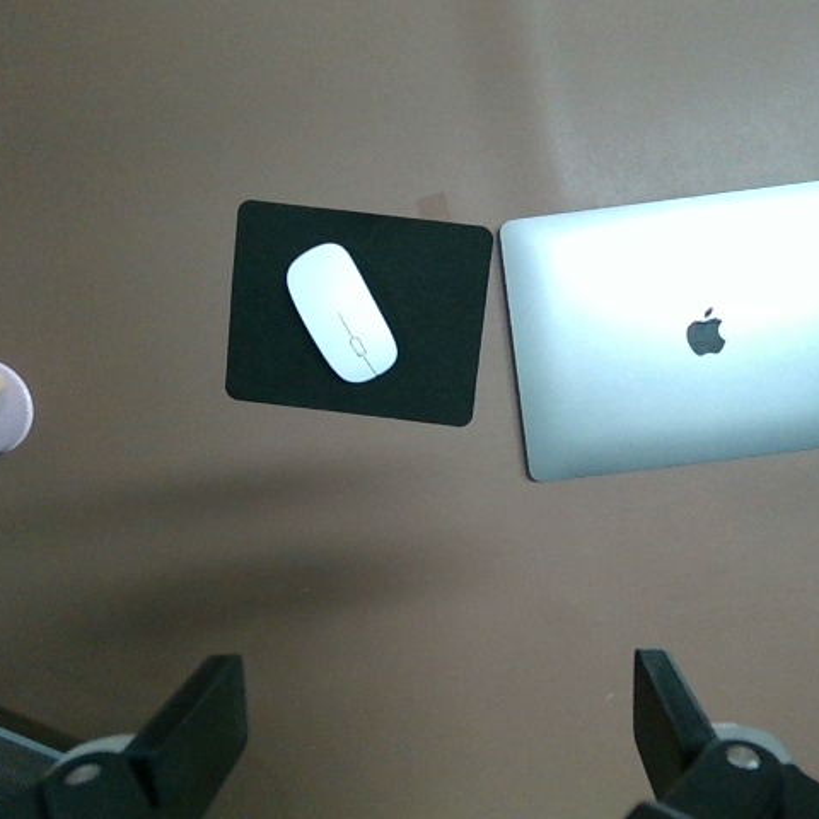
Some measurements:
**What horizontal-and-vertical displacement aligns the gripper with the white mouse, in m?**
left 0.107 m and up 0.122 m

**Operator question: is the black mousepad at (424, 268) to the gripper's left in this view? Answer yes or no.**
yes

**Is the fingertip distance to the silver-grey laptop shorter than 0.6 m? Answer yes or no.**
yes

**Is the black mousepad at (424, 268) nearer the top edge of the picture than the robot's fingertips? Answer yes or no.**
yes

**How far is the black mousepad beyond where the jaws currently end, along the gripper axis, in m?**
about 0.379 m

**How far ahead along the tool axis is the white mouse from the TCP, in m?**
about 0.358 m

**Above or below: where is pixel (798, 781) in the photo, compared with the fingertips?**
below

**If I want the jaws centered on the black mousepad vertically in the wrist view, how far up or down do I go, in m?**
up 0.148 m

